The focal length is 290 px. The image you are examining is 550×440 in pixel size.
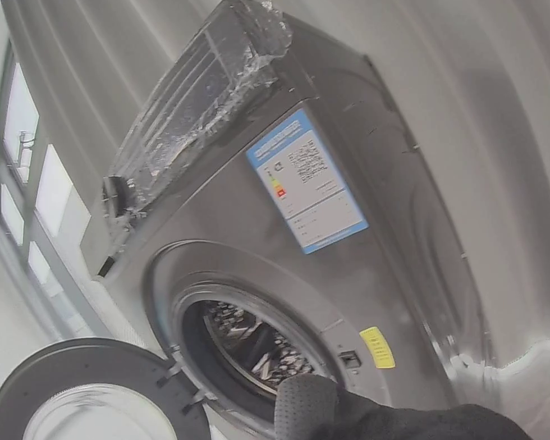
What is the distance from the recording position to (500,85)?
0.44 m

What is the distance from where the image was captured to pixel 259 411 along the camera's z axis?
486 millimetres

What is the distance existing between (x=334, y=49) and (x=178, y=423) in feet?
2.26

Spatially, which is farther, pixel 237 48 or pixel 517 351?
pixel 517 351

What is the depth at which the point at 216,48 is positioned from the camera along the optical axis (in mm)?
247

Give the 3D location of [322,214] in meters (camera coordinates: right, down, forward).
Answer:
(0.040, -0.005, 0.251)

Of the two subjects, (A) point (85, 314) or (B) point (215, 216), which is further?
(A) point (85, 314)

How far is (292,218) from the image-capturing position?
0.874 feet

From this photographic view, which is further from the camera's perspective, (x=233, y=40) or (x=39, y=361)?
(x=39, y=361)

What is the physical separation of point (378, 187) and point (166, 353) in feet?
1.72

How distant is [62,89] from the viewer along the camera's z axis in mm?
1068

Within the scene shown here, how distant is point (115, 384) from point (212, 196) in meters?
0.42

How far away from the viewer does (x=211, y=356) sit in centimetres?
53.5

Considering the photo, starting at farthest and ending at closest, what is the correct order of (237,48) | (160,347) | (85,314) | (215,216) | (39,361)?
(85,314), (160,347), (39,361), (215,216), (237,48)

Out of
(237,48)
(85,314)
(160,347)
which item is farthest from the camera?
(85,314)

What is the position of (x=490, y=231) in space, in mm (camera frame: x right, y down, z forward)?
(470, 4, 547)

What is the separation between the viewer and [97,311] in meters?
2.30

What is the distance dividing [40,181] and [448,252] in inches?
109.75

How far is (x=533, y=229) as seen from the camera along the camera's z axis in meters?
0.50

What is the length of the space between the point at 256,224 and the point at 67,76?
126.2 cm

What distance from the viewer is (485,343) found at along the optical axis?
48.7cm

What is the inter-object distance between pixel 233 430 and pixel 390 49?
0.88 meters

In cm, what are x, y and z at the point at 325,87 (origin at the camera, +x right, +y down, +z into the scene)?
(4.4, -12.4, 26.5)
